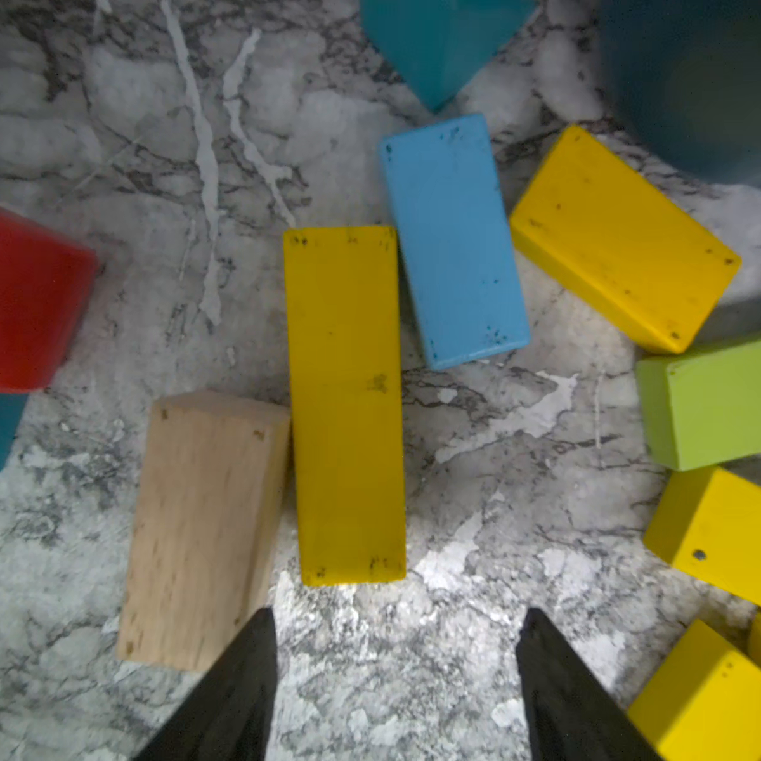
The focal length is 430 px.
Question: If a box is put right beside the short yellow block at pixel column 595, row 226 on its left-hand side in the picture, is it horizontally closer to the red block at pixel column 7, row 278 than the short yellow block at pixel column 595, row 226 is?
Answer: Yes.

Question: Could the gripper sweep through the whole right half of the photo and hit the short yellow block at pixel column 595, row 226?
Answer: Yes.

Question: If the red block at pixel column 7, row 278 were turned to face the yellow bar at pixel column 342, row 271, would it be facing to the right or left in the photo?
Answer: Right.

